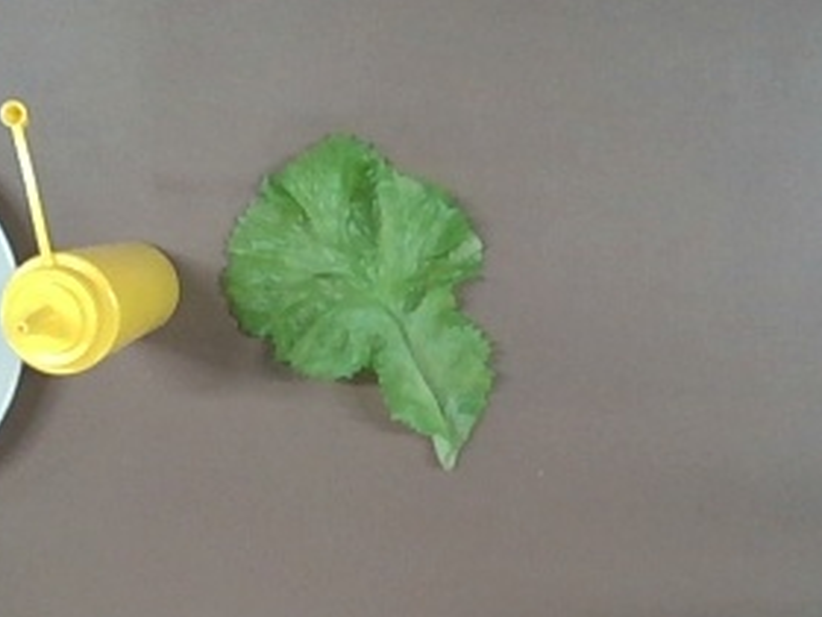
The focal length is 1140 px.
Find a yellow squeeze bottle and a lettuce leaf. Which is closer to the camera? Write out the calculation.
Yellow squeeze bottle: at (74, 307), depth ≈ 43.0 cm
Lettuce leaf: at (353, 254), depth ≈ 56.0 cm
Compare the depths: 43.0 < 56.0
Closer to the camera: yellow squeeze bottle
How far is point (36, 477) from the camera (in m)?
0.602
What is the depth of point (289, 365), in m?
0.586
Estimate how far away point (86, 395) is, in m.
0.593
